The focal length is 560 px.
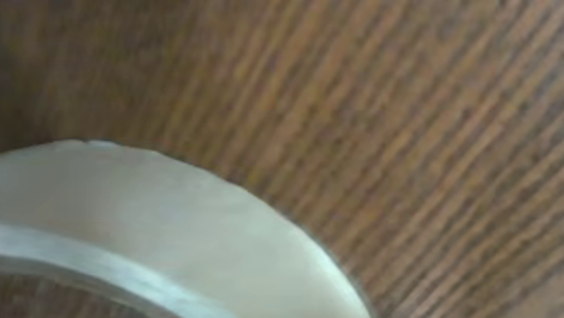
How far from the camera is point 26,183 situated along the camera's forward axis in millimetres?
76

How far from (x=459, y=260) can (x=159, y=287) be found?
43mm

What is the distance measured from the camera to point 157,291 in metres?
0.065

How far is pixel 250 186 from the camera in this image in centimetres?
8.5

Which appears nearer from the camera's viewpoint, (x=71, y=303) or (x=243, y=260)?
(x=243, y=260)

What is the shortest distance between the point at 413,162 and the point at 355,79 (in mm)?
14

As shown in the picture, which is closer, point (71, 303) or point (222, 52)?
point (222, 52)

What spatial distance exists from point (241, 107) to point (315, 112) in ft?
0.035

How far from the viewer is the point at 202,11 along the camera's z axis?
0.078 m

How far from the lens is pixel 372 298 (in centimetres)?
8.7

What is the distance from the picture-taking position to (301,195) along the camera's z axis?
8.4cm

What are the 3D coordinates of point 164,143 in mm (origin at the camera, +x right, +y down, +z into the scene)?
(-17, -2, 87)

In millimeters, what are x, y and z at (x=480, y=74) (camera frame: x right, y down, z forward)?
(26, -11, 70)

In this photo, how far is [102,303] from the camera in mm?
102

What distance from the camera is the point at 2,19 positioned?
0.086 metres

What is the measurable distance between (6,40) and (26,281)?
0.042 meters

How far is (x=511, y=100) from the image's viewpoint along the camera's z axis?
0.070 m

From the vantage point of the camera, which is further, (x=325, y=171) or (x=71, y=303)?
(x=71, y=303)

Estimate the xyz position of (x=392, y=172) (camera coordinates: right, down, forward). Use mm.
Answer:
(16, 2, 78)

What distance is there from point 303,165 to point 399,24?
0.080 ft
